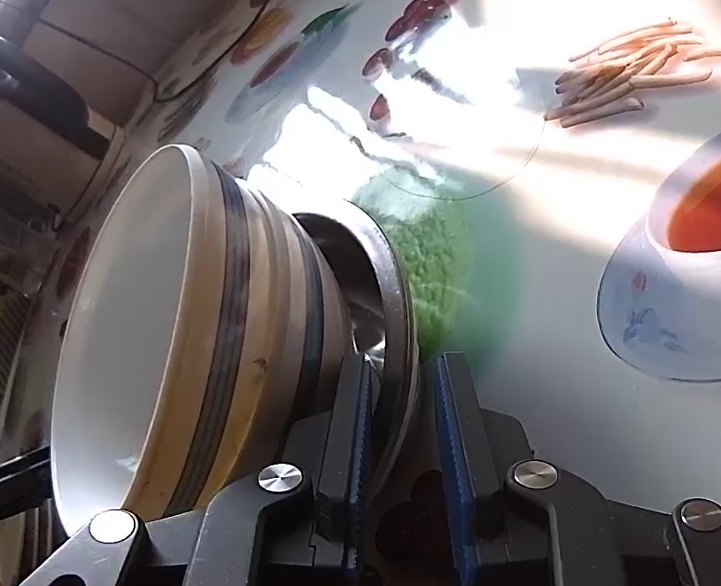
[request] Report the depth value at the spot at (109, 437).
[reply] The spot at (109, 437) sits about 16.1 centimeters away.
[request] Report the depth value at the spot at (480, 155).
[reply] The spot at (480, 155) sits about 19.0 centimeters away.
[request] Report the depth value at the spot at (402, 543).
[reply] The spot at (402, 543) sits about 15.0 centimeters away.
